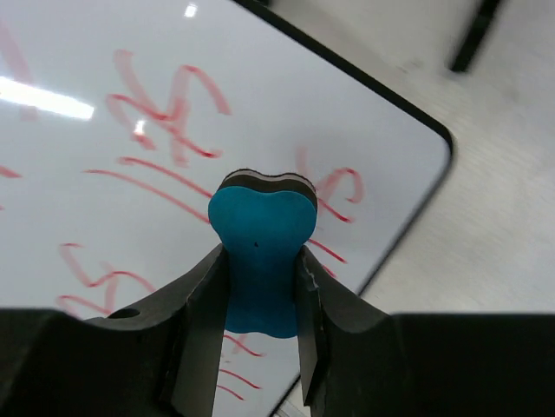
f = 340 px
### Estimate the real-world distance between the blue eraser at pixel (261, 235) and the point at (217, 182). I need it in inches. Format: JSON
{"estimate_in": 3.3}

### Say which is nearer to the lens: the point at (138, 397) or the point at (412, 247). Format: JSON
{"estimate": "point at (138, 397)"}

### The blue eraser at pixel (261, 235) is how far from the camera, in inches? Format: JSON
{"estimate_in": 4.8}

